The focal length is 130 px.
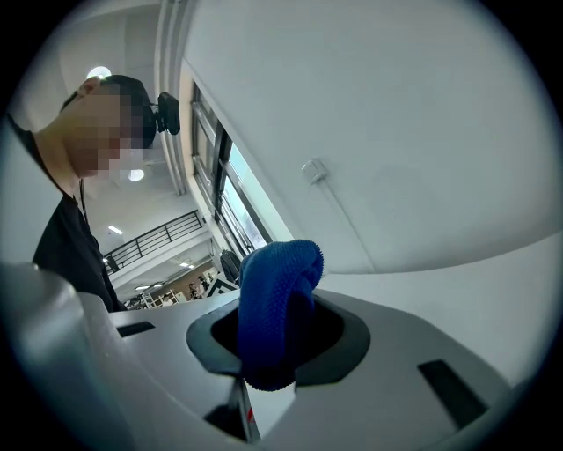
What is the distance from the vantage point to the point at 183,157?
3.13 meters

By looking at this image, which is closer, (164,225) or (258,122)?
(258,122)

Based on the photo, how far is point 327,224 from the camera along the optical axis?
1.965 ft

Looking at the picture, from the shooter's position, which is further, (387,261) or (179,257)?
(179,257)

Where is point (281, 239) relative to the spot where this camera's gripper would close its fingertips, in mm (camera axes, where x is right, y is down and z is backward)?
(24, 174, -1536)

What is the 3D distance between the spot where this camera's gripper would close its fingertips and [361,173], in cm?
46.1

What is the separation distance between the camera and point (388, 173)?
330 millimetres

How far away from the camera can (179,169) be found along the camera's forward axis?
3.57 metres

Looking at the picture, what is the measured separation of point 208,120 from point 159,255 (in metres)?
4.19

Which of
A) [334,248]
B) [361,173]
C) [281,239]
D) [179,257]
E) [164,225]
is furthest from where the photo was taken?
[179,257]

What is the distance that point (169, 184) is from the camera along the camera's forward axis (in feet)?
12.87

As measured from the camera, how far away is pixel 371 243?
0.46 m

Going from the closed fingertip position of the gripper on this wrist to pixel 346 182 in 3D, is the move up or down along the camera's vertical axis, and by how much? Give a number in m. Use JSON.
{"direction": "up", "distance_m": 0.195}

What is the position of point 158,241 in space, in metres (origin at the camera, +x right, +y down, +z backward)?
(-4.030, 0.697, -3.511)

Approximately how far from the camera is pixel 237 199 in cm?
200.4

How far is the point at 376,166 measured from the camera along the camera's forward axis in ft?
1.15

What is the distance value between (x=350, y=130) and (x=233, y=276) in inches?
123.51

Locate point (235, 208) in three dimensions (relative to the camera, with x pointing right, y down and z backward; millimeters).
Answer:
(-769, -219, -2237)

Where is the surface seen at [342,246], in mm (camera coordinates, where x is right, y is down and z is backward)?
(293, 118, -581)

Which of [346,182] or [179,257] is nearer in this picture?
[346,182]

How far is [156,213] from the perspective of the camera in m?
3.54

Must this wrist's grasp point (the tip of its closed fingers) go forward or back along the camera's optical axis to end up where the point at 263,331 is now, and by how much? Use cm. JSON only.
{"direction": "back", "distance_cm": 5.9}

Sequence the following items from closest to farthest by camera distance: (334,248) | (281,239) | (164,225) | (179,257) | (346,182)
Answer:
(346,182), (334,248), (281,239), (164,225), (179,257)

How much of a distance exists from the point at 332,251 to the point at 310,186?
34.0cm

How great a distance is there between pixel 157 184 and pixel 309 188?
5543 millimetres

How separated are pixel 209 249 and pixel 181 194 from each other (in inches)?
92.21

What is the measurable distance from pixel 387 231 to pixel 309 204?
1.169 ft
